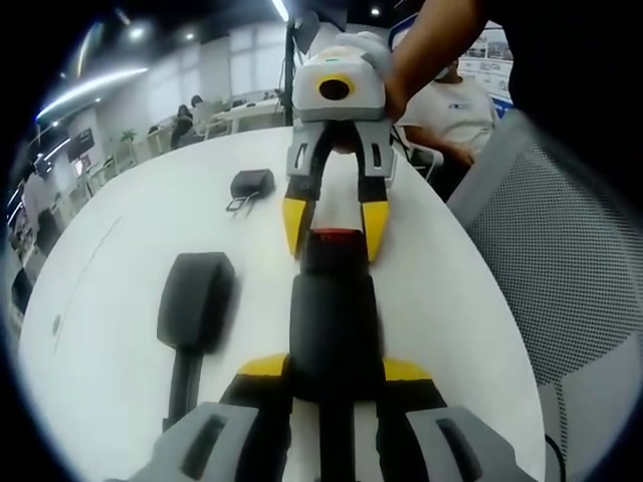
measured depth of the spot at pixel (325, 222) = 8.7 in
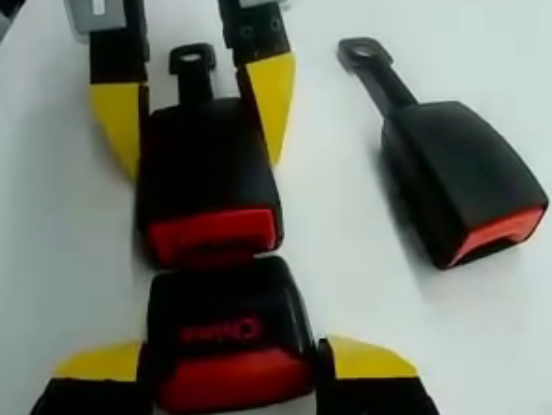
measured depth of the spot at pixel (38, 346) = 5.1 in
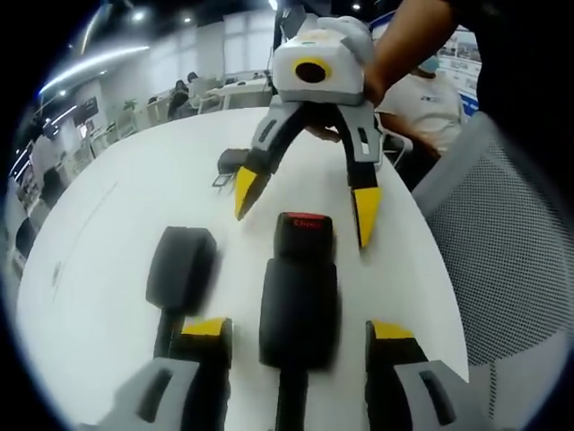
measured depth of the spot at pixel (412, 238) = 7.4 in
